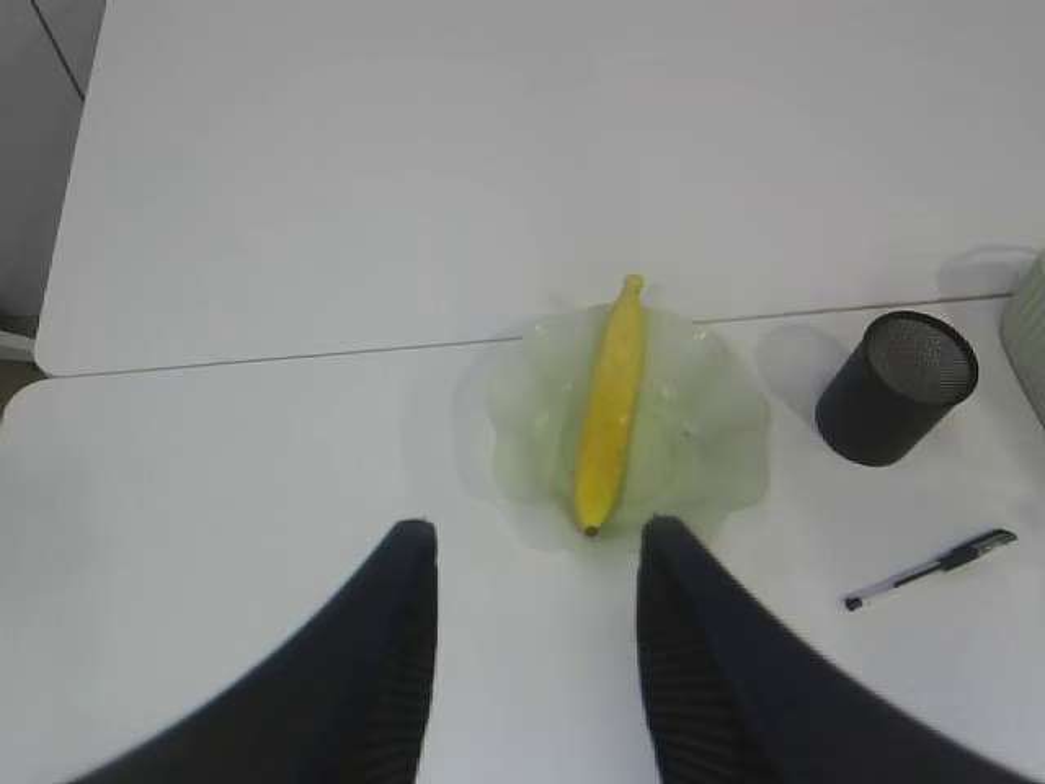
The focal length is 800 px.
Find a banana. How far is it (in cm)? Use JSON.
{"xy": [618, 366], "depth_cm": 63.2}
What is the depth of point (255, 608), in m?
0.564
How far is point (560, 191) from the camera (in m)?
0.793
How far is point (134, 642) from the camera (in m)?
0.548
